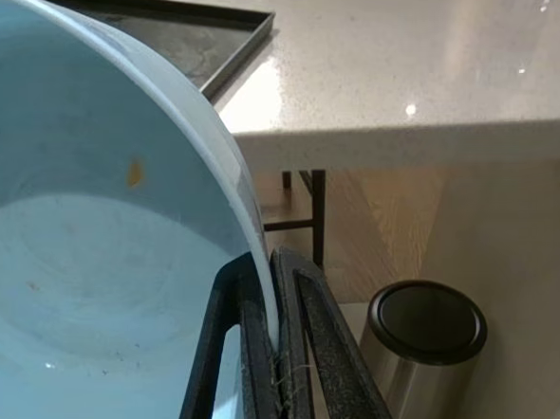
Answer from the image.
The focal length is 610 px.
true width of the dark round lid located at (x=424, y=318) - 20.0 centimetres
